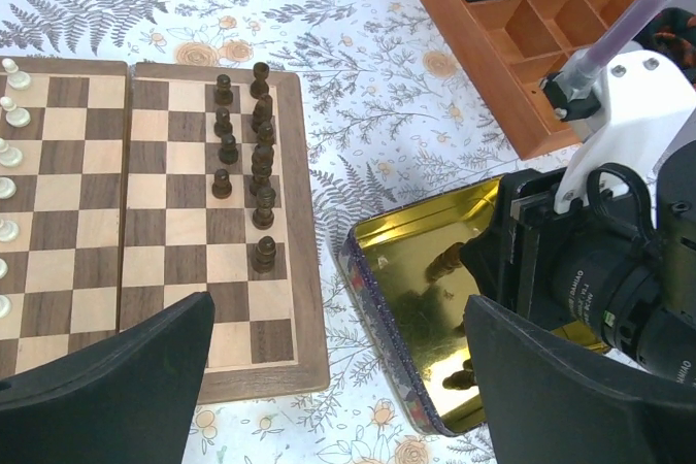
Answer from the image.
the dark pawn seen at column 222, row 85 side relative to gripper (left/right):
Left
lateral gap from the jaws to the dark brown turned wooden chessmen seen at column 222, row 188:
9.6 cm to the left
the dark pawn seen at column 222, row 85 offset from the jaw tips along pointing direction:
25.9 cm
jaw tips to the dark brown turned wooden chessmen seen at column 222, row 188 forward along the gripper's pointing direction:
17.8 cm
